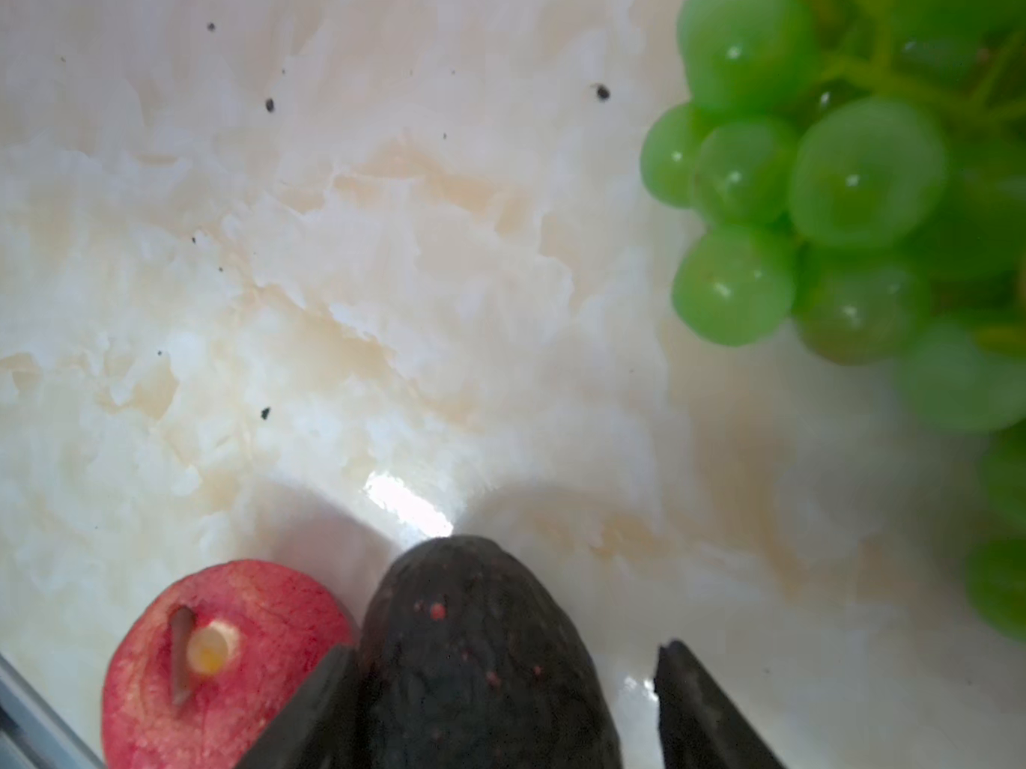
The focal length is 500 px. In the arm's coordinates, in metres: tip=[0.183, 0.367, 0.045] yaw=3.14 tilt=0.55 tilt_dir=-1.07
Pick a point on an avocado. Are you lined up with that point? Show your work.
Avocado: pixel (487, 737)
Spot straight below the gripper: (499, 672)
Offset right in the picture ~ 0.002 m
Offset up in the picture ~ -0.004 m
Picture right, in the arm's axes = (cos(yaw), sin(yaw)) = (cos(3.14), sin(3.14)) = (-1.000, 0.002)
Picture up, in the arm's axes = (-sin(yaw), cos(yaw)) = (-0.002, -1.000)
Move = offset right * picture right + offset up * picture up = 0.002 * (-1.000, 0.002) + (-0.004) * (-0.002, -1.000) = (-0.002, 0.004) m
New position = tip + move = (0.183, 0.367) + (-0.002, 0.004) = (0.181, 0.371) m
Distance to move = sqrt((-0.002)**2 + 0.004**2) = 0.004 m
Lined up (within 0.02 m)? 0.004 < 0.02, so yes
